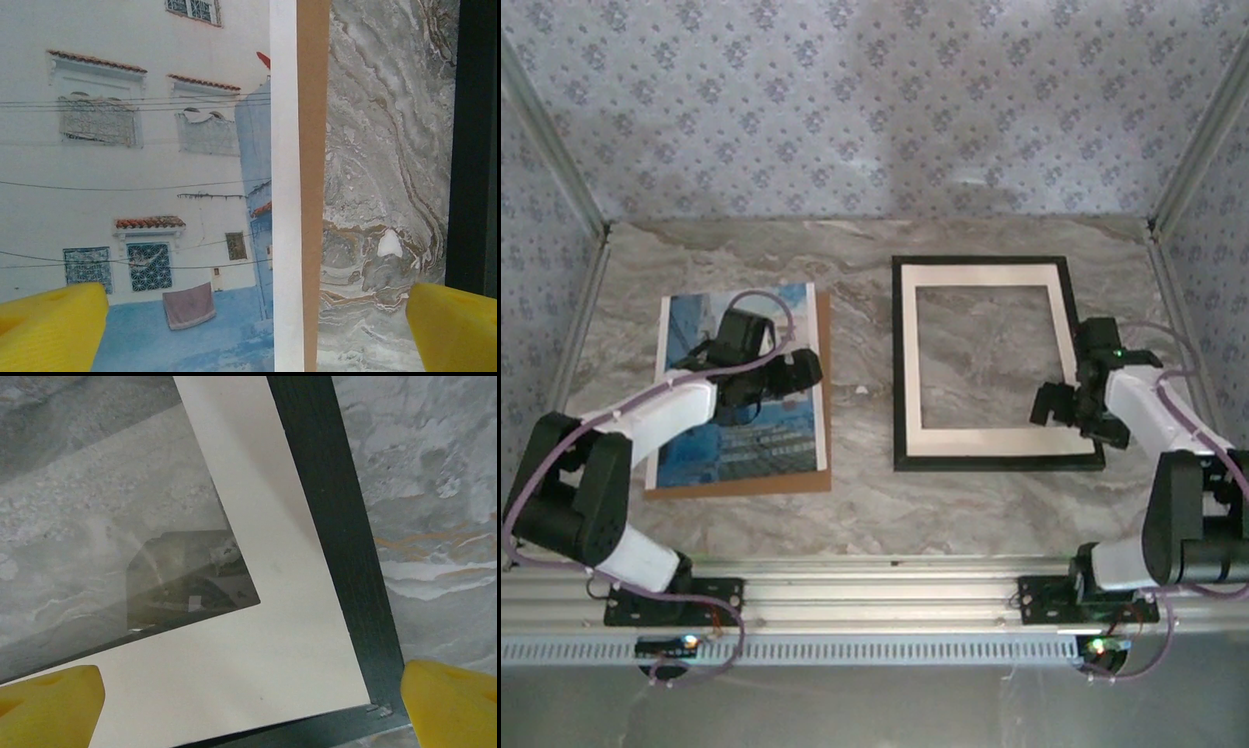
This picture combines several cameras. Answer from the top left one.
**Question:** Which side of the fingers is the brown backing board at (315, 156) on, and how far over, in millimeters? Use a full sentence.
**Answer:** Relative to the jaws, the side-to-side position of the brown backing board at (315, 156) is 32 millimeters right.

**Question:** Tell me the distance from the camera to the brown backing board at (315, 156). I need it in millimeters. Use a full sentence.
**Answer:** From where the picture was taken, the brown backing board at (315, 156) is about 168 millimeters away.

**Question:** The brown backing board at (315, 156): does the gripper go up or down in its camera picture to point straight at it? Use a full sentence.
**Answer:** In the camera picture, the jaws need to travel toward the brown backing board at (315, 156) by going up.

